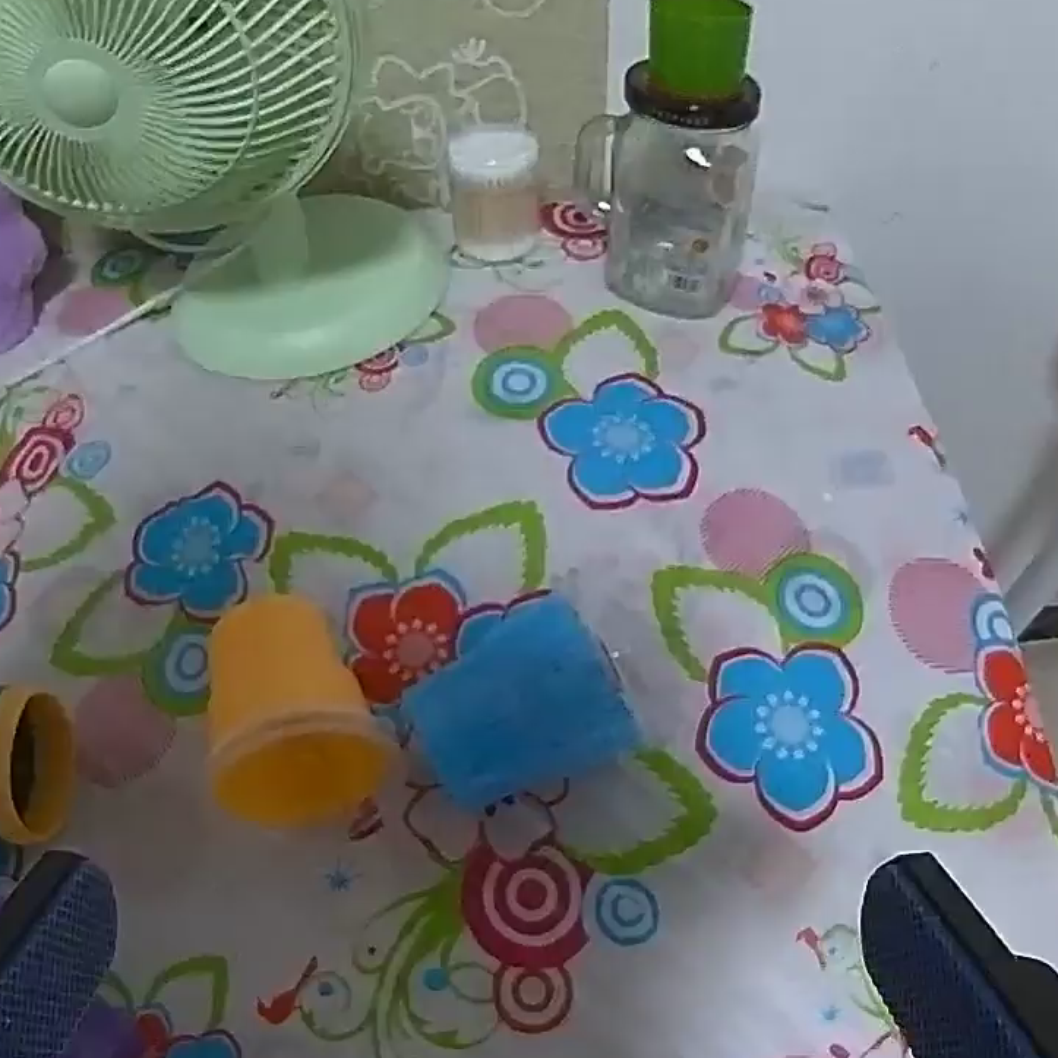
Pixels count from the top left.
Now find how far the small white jar at (489, 161) is from the yellow cup at (277, 676). (in mm) No need to be exact. Tell me briefly. -> Approximately 350mm.
What distance is the yellow cup from the camera at, in mm? No need to be exact. Tell me briefly. -> It's about 319mm away.
100mm of clearance, enough for the yellow cup? -> yes
Tell me the distance from the viewpoint to the small white jar. (in mm) No need to be exact. Tell me briefly. -> Close to 496mm.
The yellow cup: how long, in mm? No need to be exact. Tell me briefly. -> Probably 90mm.
